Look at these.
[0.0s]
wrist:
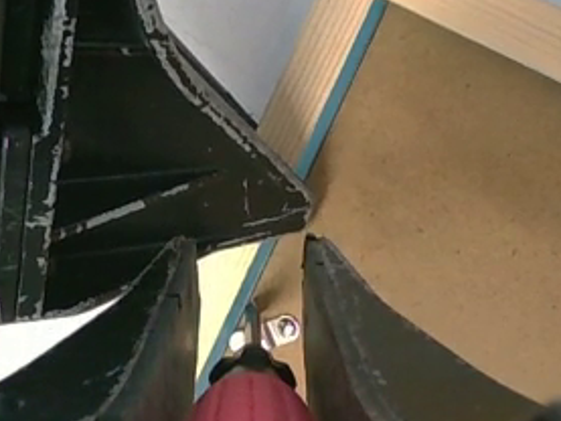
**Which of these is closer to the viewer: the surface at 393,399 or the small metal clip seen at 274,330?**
the surface at 393,399

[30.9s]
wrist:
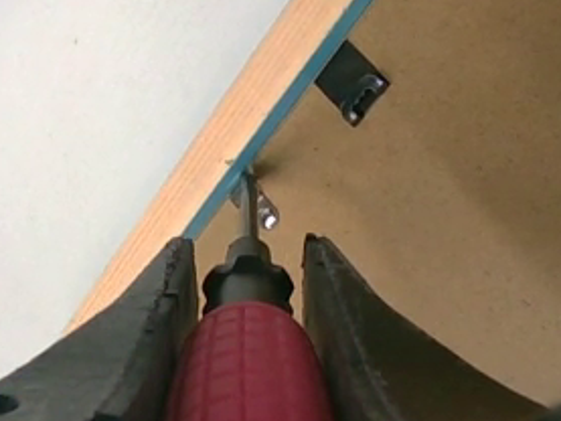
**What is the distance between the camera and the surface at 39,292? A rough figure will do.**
30 cm

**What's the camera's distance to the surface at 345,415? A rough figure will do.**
9 cm

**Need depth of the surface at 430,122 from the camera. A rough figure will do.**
19 cm

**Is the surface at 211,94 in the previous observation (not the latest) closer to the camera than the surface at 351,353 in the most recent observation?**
no

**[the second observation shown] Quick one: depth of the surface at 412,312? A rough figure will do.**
20 cm

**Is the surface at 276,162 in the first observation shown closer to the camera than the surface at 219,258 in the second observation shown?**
yes

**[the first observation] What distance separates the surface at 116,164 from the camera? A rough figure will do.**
16 cm

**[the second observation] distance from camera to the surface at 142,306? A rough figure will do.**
11 cm

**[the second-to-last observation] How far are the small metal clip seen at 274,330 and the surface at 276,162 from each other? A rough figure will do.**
6 cm

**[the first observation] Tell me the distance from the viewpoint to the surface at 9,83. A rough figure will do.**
13 cm

